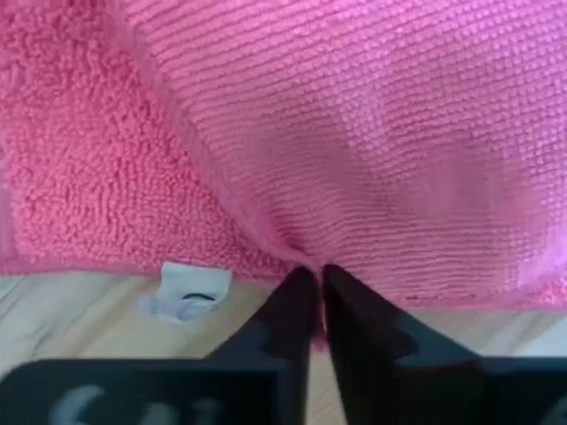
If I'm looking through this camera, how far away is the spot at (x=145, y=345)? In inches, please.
About 5 in
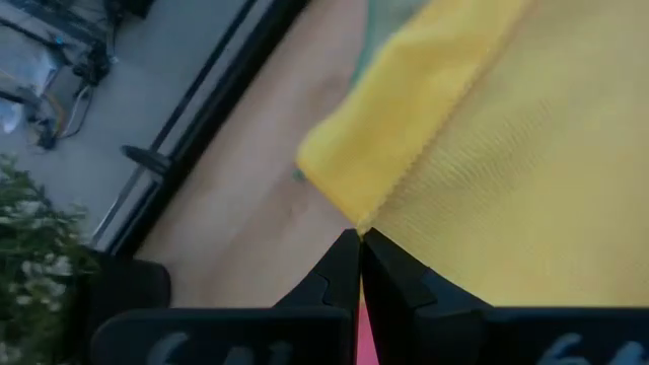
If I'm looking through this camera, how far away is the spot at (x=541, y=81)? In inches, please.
About 7 in
